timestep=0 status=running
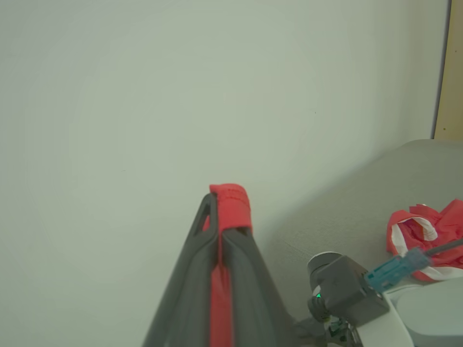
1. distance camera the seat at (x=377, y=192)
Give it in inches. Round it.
29 inches
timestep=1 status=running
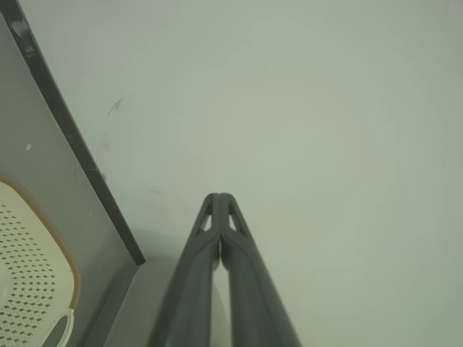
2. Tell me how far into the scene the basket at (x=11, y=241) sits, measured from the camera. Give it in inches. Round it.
15 inches
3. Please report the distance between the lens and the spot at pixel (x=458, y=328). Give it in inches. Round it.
35 inches
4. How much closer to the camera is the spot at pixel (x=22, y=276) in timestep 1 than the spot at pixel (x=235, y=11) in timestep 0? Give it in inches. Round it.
4 inches
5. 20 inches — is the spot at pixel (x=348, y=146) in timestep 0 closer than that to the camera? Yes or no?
no
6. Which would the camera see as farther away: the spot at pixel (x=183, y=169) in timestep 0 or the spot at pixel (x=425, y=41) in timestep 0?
the spot at pixel (x=425, y=41) in timestep 0
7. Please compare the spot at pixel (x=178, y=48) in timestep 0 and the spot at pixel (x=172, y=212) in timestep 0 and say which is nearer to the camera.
the spot at pixel (x=178, y=48) in timestep 0
